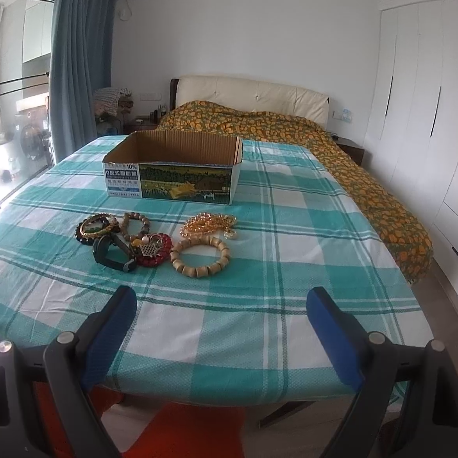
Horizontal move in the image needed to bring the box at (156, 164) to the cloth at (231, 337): right.
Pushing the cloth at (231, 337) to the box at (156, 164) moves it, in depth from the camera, farther
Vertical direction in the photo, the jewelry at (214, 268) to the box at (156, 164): up.
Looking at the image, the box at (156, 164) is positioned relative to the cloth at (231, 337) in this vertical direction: up.
